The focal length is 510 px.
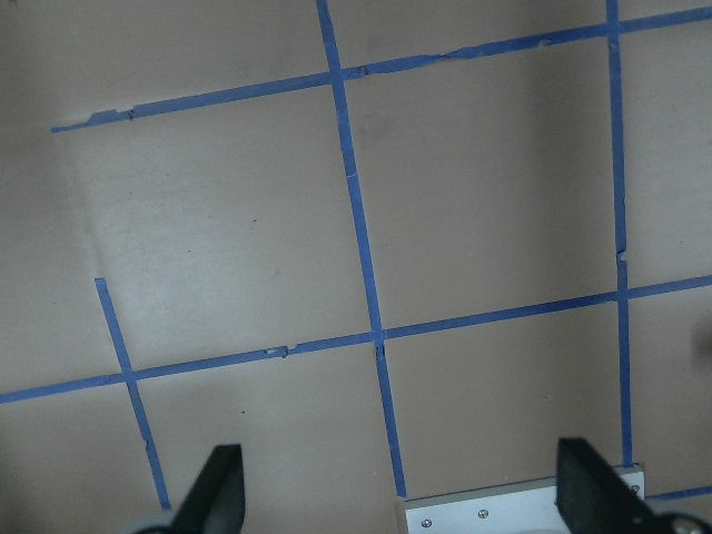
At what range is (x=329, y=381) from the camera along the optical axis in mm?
512

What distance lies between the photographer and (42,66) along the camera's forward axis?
430 mm

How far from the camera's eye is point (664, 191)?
0.473 meters

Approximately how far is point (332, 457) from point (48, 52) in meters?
0.456

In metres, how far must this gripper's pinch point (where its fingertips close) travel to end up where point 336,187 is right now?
0.332

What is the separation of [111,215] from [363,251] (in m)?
0.230

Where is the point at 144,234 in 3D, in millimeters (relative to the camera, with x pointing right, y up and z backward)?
(-199, 27, -469)

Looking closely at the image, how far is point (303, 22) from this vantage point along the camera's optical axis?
428mm

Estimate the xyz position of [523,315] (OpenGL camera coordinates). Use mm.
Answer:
(156, -50, -500)

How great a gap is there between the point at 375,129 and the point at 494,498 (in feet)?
1.310

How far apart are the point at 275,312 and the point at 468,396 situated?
0.213 m

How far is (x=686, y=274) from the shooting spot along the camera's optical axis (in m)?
0.494

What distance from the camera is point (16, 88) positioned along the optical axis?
0.434 metres

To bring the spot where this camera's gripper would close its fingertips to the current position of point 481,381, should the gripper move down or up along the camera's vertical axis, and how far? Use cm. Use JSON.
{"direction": "down", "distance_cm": 5.8}

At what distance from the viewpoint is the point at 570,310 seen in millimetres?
500

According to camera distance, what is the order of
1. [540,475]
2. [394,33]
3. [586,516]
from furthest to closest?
[540,475], [394,33], [586,516]

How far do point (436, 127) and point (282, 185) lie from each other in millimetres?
146

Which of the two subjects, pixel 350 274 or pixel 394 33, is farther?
pixel 350 274

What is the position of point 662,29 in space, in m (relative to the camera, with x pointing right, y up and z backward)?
(0.257, 0.200, -0.437)

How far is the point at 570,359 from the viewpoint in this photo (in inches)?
20.24

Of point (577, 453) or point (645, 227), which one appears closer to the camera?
point (577, 453)

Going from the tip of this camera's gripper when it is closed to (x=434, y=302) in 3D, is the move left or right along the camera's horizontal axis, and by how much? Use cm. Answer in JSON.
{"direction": "right", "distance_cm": 5.8}

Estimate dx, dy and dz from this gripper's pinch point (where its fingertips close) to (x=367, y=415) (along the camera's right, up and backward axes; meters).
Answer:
(-0.006, -0.094, -0.363)

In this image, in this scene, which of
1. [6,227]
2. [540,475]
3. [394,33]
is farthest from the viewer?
[540,475]

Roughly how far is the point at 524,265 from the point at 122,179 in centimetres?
37.5

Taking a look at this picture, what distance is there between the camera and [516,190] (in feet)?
1.538

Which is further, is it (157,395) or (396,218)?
(157,395)
